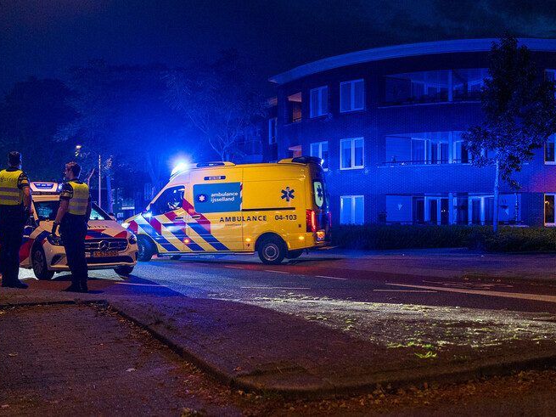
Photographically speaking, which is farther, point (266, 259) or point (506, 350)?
point (266, 259)

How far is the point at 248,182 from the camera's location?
17.9m

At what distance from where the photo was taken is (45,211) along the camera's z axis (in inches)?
531

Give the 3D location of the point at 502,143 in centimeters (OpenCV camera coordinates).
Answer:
(774, -222, 2359)

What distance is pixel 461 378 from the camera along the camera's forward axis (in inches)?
207

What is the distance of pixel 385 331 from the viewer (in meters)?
6.61

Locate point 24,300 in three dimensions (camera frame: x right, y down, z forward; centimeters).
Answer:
(-328, 118, 873)

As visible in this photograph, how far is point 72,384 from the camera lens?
5.28 meters

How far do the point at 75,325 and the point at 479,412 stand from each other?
456cm

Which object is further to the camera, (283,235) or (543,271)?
(283,235)

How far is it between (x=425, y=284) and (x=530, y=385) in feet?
26.6

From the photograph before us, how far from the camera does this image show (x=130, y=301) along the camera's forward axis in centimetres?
887

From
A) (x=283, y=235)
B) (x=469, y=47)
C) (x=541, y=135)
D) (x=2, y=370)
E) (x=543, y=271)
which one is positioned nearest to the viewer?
(x=2, y=370)

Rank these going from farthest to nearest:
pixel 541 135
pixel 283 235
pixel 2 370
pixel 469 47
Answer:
pixel 469 47 > pixel 541 135 > pixel 283 235 > pixel 2 370

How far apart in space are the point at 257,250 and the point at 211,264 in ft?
4.25

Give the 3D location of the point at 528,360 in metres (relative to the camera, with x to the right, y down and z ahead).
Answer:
(2.04, 1.24, 5.60)

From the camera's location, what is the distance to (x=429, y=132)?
32426mm

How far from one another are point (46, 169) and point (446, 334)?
5104cm

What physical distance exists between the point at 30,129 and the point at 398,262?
161ft

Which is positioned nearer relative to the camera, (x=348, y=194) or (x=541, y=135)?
(x=541, y=135)

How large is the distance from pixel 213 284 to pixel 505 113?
14687 millimetres

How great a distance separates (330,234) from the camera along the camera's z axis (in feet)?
60.8

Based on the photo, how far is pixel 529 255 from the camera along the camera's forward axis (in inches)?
814
